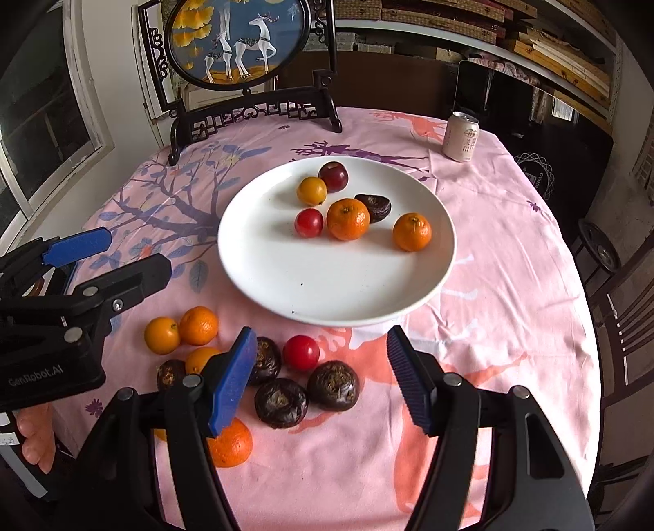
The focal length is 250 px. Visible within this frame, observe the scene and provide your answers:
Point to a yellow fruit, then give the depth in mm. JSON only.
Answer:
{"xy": [312, 191], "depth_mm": 291}

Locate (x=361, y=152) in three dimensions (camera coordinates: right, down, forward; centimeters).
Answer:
(6.6, -20.1, 40.7)

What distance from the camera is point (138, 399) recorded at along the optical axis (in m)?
0.061

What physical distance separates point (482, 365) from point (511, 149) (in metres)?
2.218

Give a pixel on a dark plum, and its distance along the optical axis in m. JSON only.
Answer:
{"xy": [333, 177], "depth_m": 0.302}

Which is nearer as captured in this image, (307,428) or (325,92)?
(307,428)

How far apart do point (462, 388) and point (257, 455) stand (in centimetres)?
16.8

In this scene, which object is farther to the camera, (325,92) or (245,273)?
(325,92)

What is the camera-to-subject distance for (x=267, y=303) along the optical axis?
0.655ft

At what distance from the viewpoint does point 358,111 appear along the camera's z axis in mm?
568

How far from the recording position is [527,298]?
0.216 m

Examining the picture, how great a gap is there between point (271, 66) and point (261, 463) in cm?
63.8

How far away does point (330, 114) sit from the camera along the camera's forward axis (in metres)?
0.479

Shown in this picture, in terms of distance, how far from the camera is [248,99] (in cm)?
44.8

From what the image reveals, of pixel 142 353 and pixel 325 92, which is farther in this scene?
pixel 325 92

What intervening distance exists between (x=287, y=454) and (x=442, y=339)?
164mm

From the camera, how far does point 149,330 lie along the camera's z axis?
0.185m

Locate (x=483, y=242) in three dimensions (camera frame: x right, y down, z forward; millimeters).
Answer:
(202, -31, 272)

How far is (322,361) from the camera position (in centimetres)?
20.2
